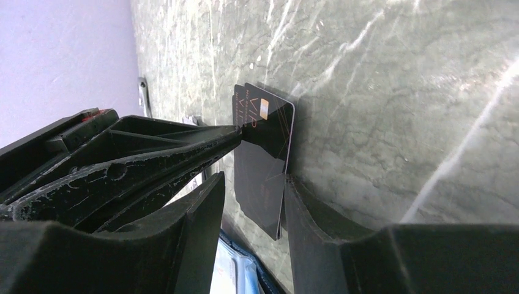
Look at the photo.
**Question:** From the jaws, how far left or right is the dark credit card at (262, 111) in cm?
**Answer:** Right by 0.4 centimetres.

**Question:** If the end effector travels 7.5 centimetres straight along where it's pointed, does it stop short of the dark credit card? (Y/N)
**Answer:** N.

